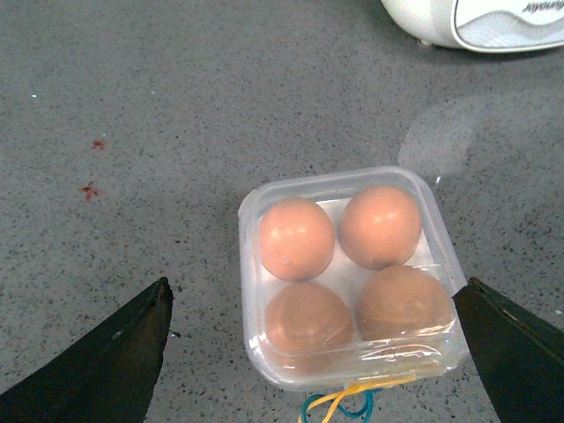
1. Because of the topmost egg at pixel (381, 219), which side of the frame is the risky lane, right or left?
Right.
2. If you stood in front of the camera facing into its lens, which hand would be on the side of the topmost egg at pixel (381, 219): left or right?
Left.
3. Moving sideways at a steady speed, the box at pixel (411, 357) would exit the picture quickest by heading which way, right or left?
Right.
